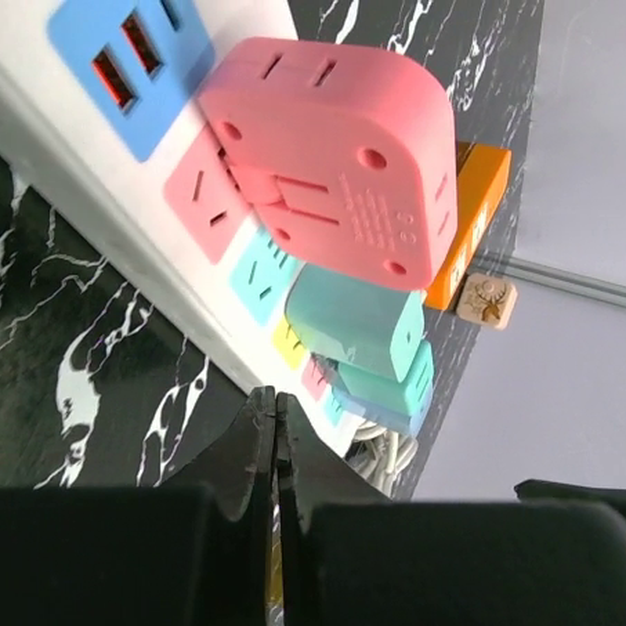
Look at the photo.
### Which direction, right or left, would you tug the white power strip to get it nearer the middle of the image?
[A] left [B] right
B

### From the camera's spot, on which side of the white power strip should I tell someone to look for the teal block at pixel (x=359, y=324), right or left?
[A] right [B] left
A

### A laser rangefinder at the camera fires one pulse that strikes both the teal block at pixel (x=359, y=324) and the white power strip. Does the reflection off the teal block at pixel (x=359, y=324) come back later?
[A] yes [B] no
A

